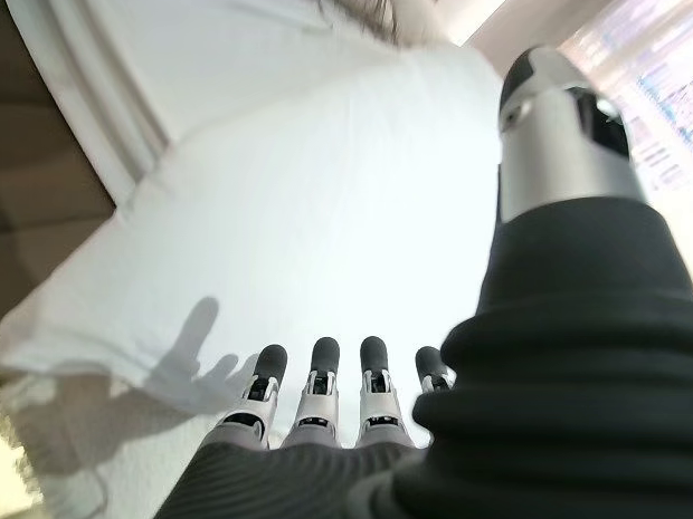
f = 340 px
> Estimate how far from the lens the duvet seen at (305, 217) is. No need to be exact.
0.36 m.
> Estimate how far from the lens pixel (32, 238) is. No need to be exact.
0.38 m.
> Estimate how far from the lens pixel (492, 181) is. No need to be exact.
0.57 m.
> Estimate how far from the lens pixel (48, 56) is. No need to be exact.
0.47 m.
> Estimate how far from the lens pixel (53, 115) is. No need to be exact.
0.46 m.
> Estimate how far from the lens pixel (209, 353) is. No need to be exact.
0.28 m.
